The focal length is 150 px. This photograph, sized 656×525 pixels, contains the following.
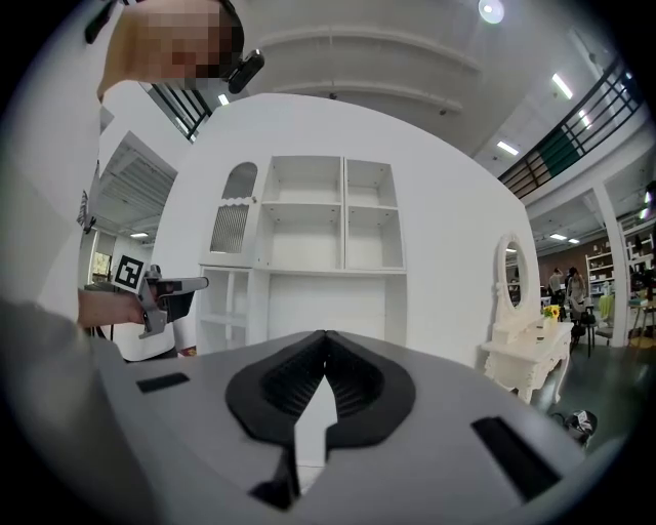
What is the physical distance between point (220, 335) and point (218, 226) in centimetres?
62.6

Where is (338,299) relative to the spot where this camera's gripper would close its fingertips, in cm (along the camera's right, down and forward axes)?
(7.0, 19.9, 78.2)

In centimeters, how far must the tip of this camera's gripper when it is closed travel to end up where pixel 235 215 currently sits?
77.9

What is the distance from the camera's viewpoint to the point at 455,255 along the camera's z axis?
91.0cm

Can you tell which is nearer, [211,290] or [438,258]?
[211,290]

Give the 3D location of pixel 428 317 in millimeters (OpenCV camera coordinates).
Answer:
(630, 377, 832)

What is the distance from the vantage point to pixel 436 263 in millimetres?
898

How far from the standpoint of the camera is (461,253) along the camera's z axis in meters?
0.91

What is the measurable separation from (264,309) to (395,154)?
1483 mm

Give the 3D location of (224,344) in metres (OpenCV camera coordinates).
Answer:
(-0.633, 0.535, 0.774)

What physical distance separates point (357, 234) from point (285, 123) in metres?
1.27

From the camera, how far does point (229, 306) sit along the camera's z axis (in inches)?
32.84

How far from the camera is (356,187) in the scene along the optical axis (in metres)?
1.02

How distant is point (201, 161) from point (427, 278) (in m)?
2.10

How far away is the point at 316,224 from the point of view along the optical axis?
951mm

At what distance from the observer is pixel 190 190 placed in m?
1.01

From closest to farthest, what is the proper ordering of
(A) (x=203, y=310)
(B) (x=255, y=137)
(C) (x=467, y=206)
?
(A) (x=203, y=310), (C) (x=467, y=206), (B) (x=255, y=137)

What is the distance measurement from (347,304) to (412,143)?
1506 millimetres

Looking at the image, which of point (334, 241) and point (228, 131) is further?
point (228, 131)

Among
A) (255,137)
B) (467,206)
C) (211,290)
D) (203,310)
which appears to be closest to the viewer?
(203,310)

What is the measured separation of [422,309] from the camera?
84.2 centimetres

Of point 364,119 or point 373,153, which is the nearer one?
point 373,153

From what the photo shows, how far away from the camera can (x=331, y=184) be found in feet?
3.33

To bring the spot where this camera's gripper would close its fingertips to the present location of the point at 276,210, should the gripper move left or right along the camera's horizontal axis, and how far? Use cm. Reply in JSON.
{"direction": "left", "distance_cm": 27.1}

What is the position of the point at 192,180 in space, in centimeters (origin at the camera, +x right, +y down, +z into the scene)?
(-120.3, -67.4, 102.5)

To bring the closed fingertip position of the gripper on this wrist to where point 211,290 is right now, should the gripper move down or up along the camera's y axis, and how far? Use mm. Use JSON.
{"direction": "down", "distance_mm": 125}

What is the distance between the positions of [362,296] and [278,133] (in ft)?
4.92
